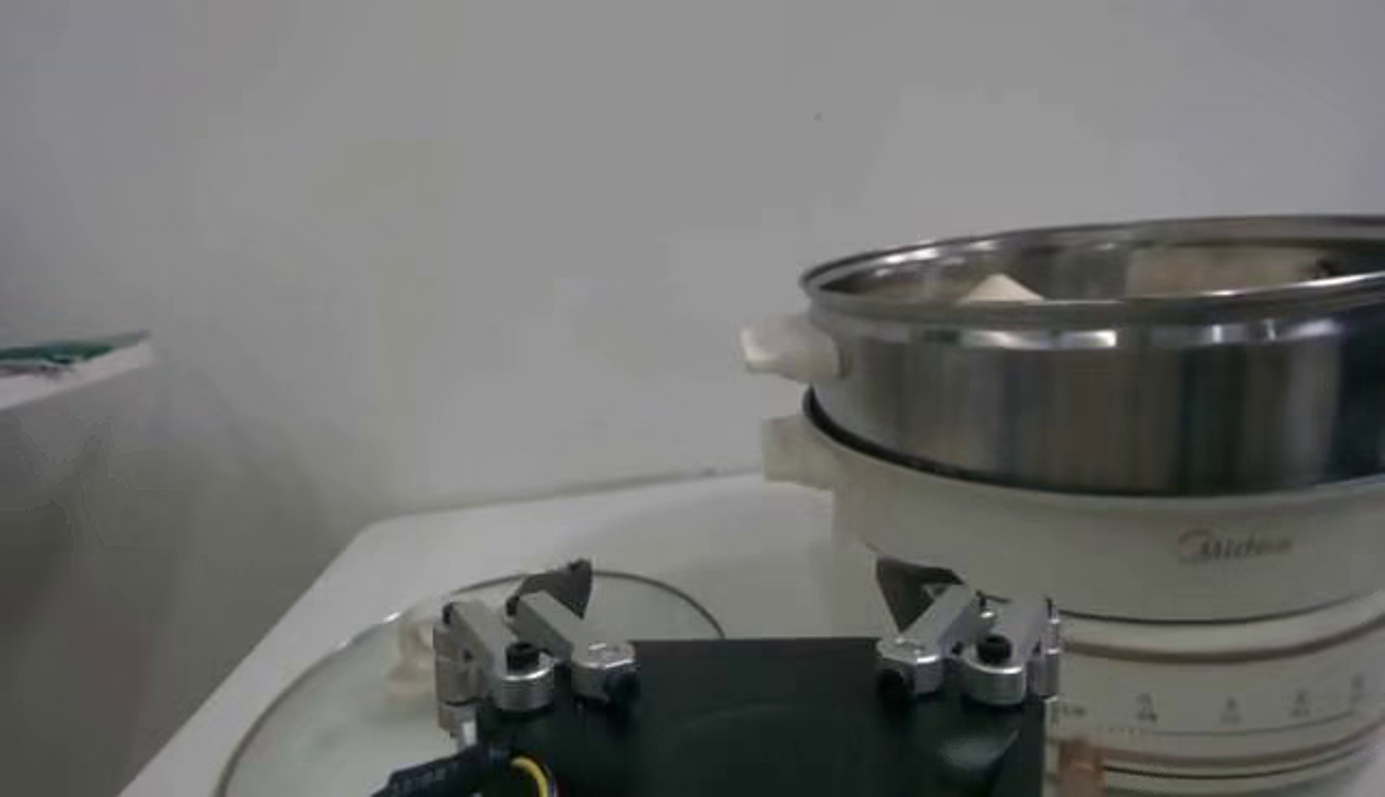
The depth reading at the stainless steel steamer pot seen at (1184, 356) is 24.4 centimeters.
